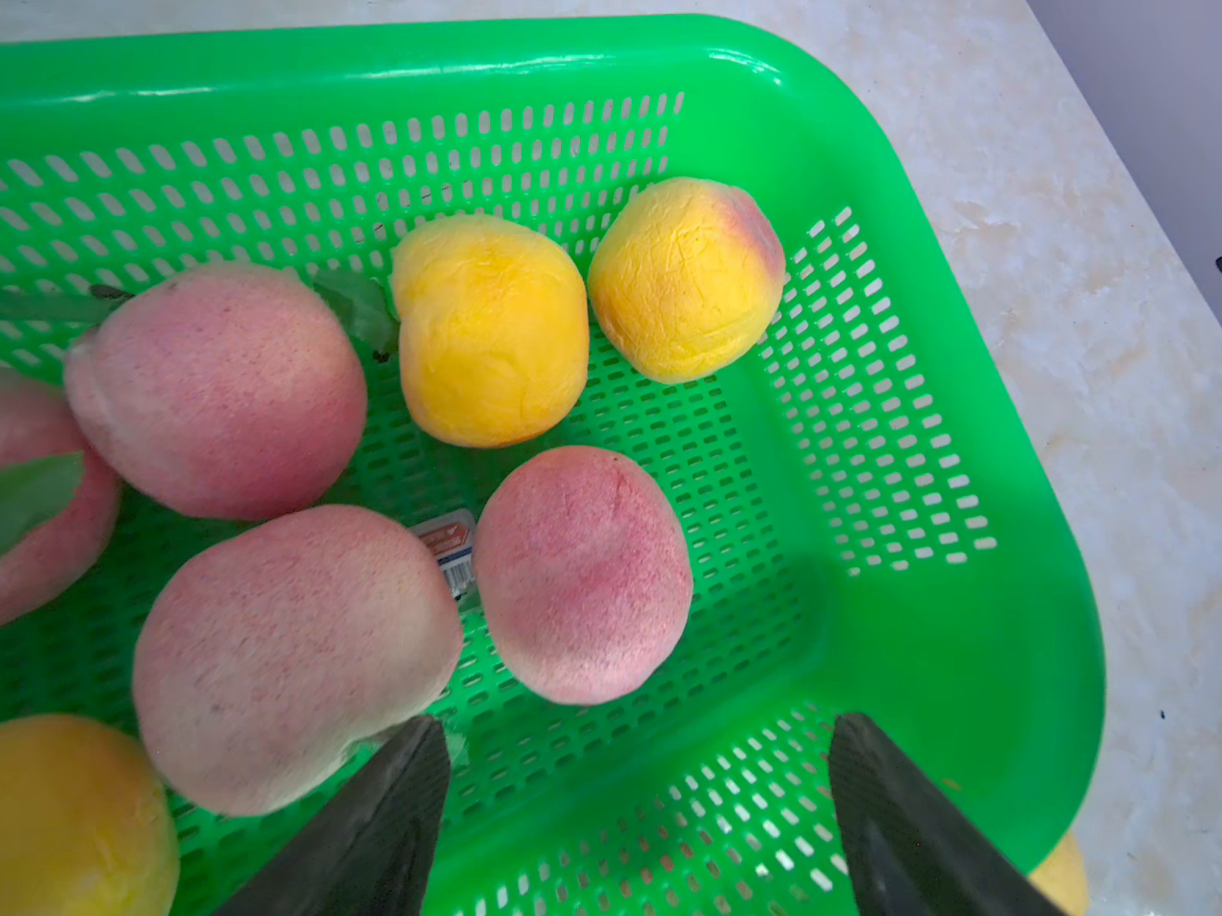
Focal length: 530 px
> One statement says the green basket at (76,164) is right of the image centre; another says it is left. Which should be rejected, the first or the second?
The first.
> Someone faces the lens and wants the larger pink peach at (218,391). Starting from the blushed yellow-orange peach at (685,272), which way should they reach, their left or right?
Right.
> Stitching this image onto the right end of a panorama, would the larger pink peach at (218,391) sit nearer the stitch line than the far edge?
Yes.
